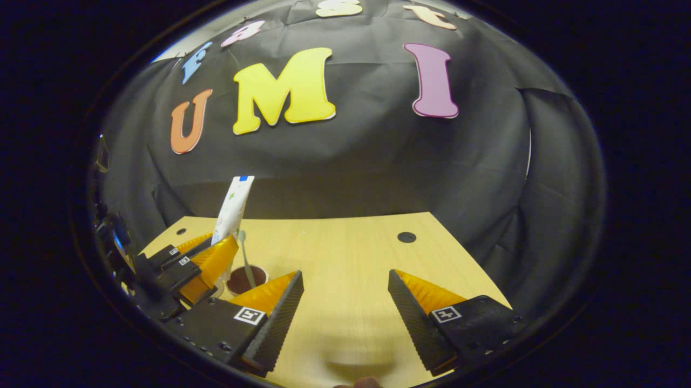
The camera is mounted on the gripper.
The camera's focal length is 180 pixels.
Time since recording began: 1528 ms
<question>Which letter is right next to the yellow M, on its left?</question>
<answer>The orange U</answer>
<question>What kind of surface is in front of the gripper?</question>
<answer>It is a light wood-coloured table top.</answer>
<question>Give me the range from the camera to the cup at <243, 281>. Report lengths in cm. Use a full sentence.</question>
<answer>The cup at <243, 281> is at a depth of 22.9 centimetres.</answer>
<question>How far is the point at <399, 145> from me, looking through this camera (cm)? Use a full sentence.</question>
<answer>The camera's distance to the point at <399, 145> comes out to 45.2 centimetres.</answer>
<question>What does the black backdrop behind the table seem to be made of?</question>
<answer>Fabric or a similar sheet material</answer>
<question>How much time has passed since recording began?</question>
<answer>1528 ms</answer>
